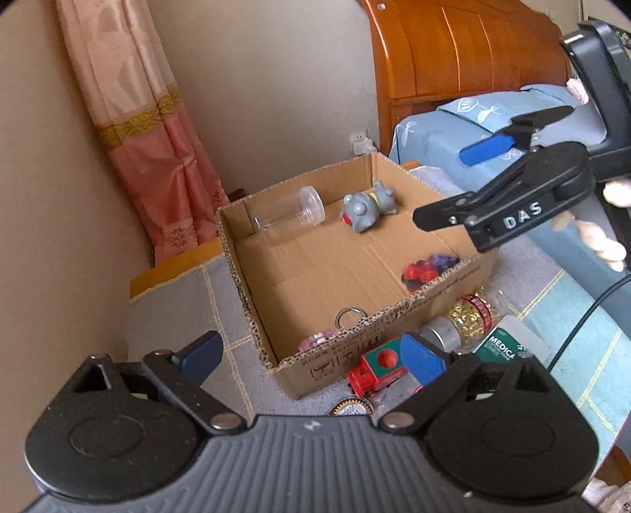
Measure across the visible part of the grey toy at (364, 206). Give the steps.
Actual size ≈ 7.6 cm
Edges: (342, 219), (394, 191)
Size in the image = √((394 − 342)² + (219 − 191)²) = 59 px
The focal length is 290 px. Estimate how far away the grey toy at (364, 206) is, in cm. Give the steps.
Depth = focal length × actual size / size in the image = 290 × 7.6 / 59 = 37.4 cm
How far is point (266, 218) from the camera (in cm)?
38.7
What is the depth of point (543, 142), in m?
0.132
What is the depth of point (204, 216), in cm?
72.5
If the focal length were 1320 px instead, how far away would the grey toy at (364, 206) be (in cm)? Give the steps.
Depth = focal length × actual size / size in the image = 1320 × 7.6 / 59 = 170.0 cm
